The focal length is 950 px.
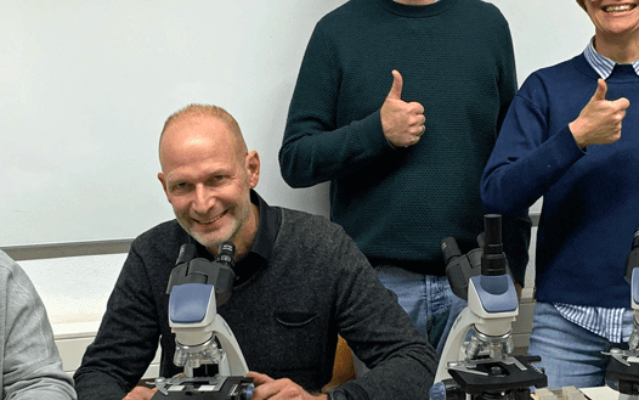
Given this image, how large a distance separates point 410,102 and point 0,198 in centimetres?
131

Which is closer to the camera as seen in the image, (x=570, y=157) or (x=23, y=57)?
(x=570, y=157)

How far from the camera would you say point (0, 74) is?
287 centimetres

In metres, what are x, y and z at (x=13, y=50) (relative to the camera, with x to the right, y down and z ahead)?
(-0.93, -0.45, 2.86)

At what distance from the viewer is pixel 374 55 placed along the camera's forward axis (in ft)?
8.85

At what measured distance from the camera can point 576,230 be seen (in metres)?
2.45

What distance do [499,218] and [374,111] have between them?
998 millimetres

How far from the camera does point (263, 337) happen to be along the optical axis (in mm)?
2171

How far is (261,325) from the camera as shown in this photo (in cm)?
217

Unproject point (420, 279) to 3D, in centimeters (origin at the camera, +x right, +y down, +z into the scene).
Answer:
(29, 22, 268)

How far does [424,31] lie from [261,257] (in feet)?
3.10

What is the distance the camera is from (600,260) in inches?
94.4

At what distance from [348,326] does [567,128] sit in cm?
71

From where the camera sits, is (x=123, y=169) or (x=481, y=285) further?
(x=123, y=169)

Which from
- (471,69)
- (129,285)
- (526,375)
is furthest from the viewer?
(471,69)

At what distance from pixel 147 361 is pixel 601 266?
115 cm

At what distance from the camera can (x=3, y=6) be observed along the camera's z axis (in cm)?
284

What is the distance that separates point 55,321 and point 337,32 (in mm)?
1265

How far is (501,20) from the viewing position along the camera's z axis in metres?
2.80

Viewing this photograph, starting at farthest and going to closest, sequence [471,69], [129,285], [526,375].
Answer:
[471,69] > [129,285] > [526,375]

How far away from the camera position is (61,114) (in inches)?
115

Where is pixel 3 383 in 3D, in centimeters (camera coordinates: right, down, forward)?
(-70, 41, 209)

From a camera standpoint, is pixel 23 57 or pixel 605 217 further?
pixel 23 57
